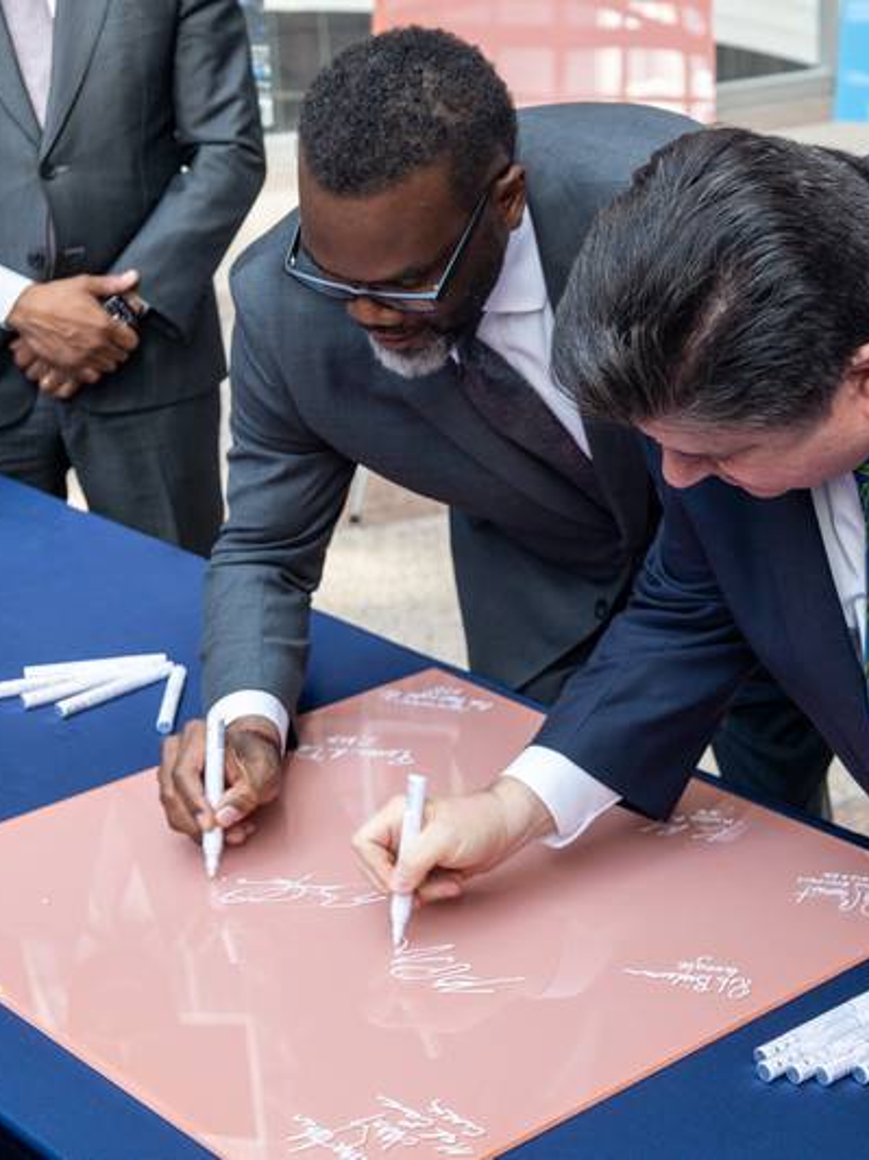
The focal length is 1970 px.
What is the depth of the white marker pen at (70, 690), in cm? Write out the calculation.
Edge pixels: (21, 698), (109, 677)
Real size across the view ≈ 9.7 cm
Size in the image = √((109 − 21)² + (698 − 677)²) = 90 px
Depth = focal length × real size ÷ size in the image = 1970 × 9.7 ÷ 90 = 212.3 cm
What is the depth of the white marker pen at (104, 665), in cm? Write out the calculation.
Edge pixels: (21, 674), (167, 658)
Real size across the view ≈ 16.1 cm
Size in the image = √((167 − 21)² + (674 − 658)²) = 147 px
Depth = focal length × real size ÷ size in the image = 1970 × 16.1 ÷ 147 = 215.8 cm
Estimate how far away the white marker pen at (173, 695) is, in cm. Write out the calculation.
Edge pixels: (180, 663), (163, 734)
Real size across the view ≈ 7.8 cm
Size in the image = √((180 − 163)² + (734 − 663)²) = 73 px
Depth = focal length × real size ÷ size in the image = 1970 × 7.8 ÷ 73 = 210.5 cm
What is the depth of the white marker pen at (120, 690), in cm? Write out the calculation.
Edge pixels: (57, 712), (173, 665)
Real size across the view ≈ 13.6 cm
Size in the image = √((173 − 57)² + (712 − 665)²) = 125 px
Depth = focal length × real size ÷ size in the image = 1970 × 13.6 ÷ 125 = 214.3 cm
